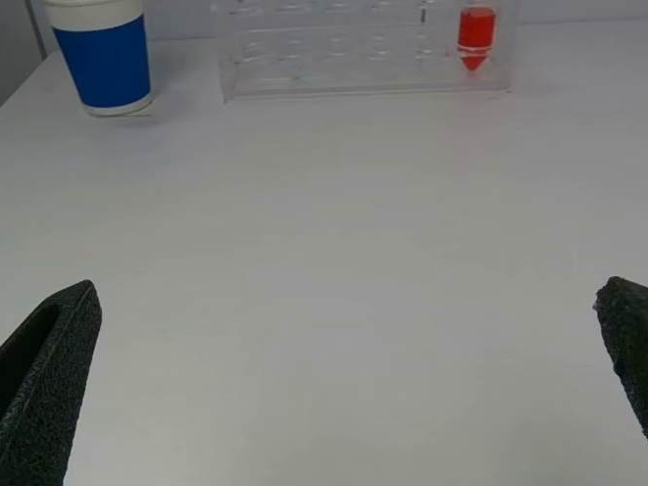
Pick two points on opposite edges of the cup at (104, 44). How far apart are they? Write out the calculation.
Physical span ≈ 6.5 cm
Edges: (64, 54), (145, 36)
Apparent span = √((145 − 64)² + (54 − 36)²) = 83 px
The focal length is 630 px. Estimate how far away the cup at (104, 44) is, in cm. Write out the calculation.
Distance from the camera = focal length × physical span ÷ apparent span = 630 × 6.5 ÷ 83 = 49.3 cm
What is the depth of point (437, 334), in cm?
30.6
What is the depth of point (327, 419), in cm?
26.9
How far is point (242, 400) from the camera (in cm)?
28.0
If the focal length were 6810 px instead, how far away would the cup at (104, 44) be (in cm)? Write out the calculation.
Distance from the camera = focal length × physical span ÷ apparent span = 6810 × 6.5 ÷ 83 = 533.3 cm
